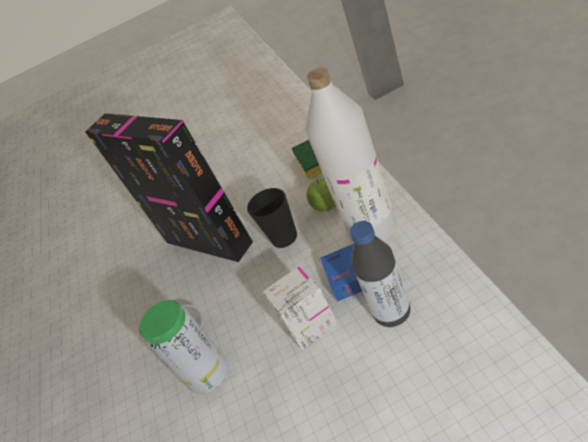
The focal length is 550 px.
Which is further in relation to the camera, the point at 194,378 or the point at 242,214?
the point at 242,214

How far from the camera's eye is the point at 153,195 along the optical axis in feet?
3.191

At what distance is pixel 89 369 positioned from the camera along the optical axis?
0.948 m

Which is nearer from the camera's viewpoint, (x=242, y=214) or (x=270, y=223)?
(x=270, y=223)

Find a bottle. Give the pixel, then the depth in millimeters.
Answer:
(379, 277), 724 millimeters

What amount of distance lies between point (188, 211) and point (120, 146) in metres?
0.154

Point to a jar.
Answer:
(183, 346)

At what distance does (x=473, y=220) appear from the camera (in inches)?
78.92

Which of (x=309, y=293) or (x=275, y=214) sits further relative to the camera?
(x=275, y=214)

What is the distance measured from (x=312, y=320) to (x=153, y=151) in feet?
1.158

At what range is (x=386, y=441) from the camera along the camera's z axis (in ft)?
2.270

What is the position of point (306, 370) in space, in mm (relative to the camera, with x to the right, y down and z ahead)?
(19, 216, 801)

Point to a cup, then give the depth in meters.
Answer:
(276,221), 0.938 meters

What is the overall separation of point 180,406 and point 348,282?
0.312 meters

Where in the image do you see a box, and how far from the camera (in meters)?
(300, 307), 0.777 meters

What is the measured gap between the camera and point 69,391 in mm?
929

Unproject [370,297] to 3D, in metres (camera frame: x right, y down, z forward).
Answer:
(0.106, 0.106, 0.763)

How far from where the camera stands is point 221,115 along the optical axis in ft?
4.579

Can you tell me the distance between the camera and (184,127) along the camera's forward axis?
33.35 inches

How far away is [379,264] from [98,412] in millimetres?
509

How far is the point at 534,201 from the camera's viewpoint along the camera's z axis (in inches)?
77.58
